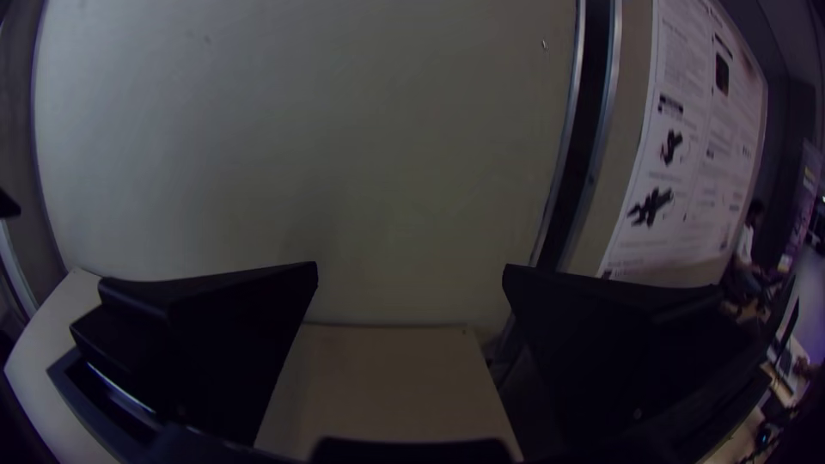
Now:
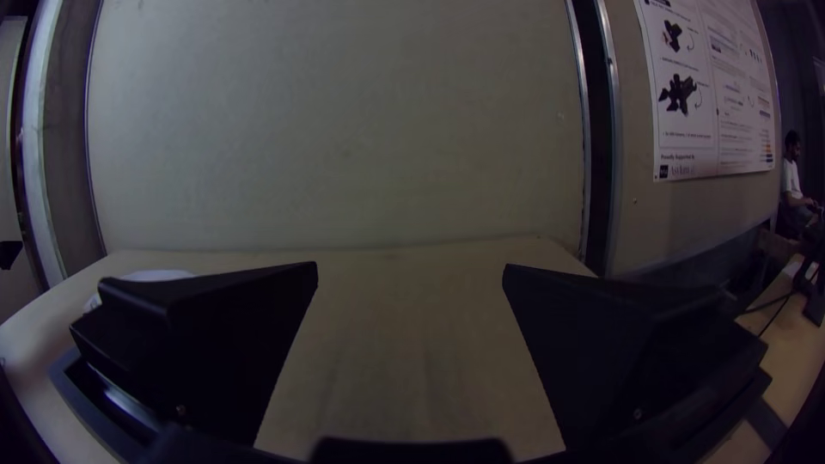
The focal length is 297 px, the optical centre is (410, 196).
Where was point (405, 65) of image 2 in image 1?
[359, 164]
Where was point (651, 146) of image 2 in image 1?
[601, 257]
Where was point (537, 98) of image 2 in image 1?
[497, 213]
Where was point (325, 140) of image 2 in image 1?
[268, 228]
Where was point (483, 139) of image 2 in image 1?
[429, 249]
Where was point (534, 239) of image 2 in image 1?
[459, 335]
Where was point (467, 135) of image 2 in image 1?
[414, 244]
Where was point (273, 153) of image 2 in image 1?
[216, 228]
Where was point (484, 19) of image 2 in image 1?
[465, 116]
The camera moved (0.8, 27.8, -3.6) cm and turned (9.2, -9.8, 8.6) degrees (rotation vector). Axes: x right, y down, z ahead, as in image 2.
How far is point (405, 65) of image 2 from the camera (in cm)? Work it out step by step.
Same point in image 1: (359, 164)
Lens distortion: too large to triangulate
Estimated depth ≈ 52.0 cm
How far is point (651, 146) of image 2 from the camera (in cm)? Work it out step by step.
Same point in image 1: (601, 257)
Lens distortion: too large to triangulate
Estimated depth ≈ 52.3 cm
